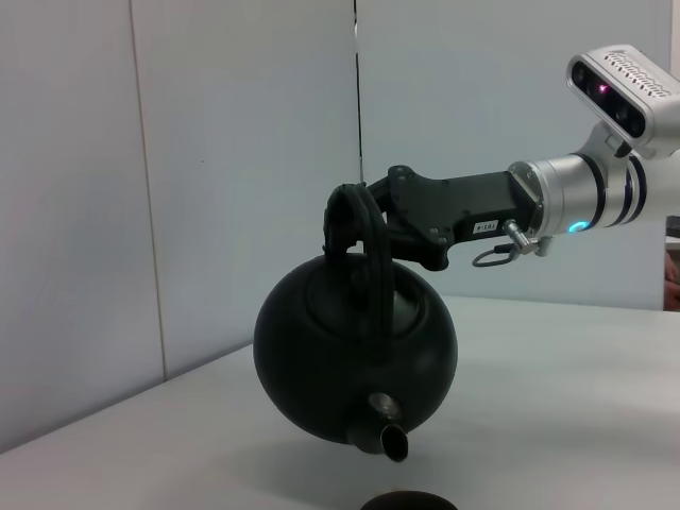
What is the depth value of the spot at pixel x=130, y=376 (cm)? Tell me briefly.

62 centimeters from the camera.

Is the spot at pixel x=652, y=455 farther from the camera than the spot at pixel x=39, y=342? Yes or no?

No

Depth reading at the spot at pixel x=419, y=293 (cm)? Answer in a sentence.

It's about 38 centimeters away.

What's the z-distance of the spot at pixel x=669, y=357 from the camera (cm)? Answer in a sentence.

The spot at pixel x=669, y=357 sits about 63 centimeters away.

